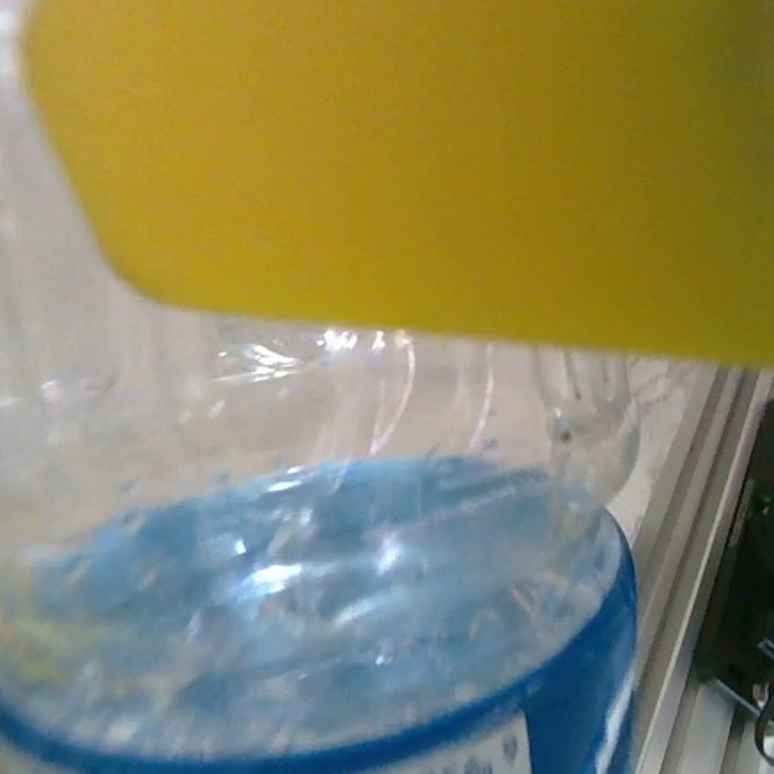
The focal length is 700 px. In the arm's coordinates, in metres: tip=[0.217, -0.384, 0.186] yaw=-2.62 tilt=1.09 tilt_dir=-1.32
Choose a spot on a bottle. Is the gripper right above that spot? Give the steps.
Bottle: at (298, 487)
Going straight down, the gripper lands at: (477, 613)
Gap right in the picture: about 0.009 m (as if seen from straight overhead; perspective puts the point's pixel left of the landing spot)
Gap up in the picture: about 0.082 m
Picture right, in the arm's axes = (cos(yaw), sin(yaw)) = (cos(-2.62), sin(-2.62)) = (-0.867, -0.498)
Picture up, in the arm's axes = (-sin(yaw), cos(yaw)) = (0.498, -0.867)
Move = gap right * picture right + gap up * picture up = 0.009 * (-0.867, -0.498) + 0.082 * (0.498, -0.867) = (0.033, -0.076) m
Target = tip + move = (0.217, -0.384) + (0.033, -0.076) = (0.250, -0.460) m
Length of the move = sqrt(0.033^2 + (-0.076)^2) = 0.083 m
Lined up (within 0.02 m)? 0.083 >= 0.02, so no
